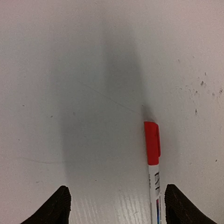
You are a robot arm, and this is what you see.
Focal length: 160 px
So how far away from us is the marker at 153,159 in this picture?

6.0in

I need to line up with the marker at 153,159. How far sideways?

1.3in right

